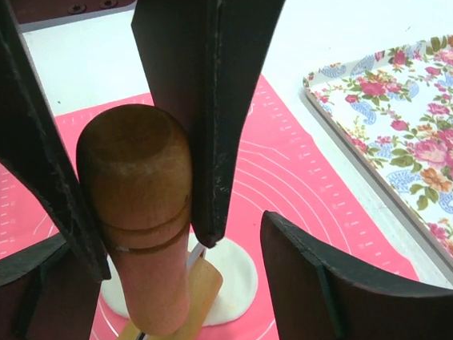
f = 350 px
Q: Is the floral tray located at (429, 103) beyond where the jaws end up after a 400 mm advance along their pointing direction?
(A) Yes
(B) No
A: B
Q: How far left or right should I steer the arm to line up with the floral tray located at (429, 103)?
(A) 246 mm to the left
(B) 246 mm to the right
A: B
Q: how far left or right do the fingers have to go to be in line with the dough located at (229, 257)
(A) 31 mm to the right
(B) 31 mm to the left
A: A
Q: Camera distance of the dough located at (229, 257)?
(A) 265 mm
(B) 170 mm
A: A
